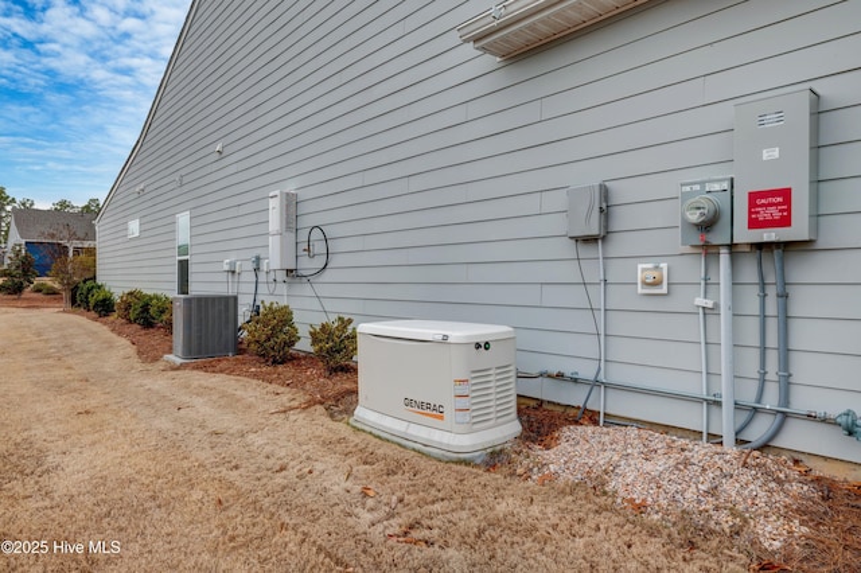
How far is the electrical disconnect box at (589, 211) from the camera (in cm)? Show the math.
Endpoints: (586, 184), (586, 240)
Physical span ≈ 36.9 cm
Span in the image = 240 − 184 = 56 px
Focal length ≈ 480 px
Depth = focal length × physical span / span in the image = 480 × 36.9 / 56 = 316.3 cm
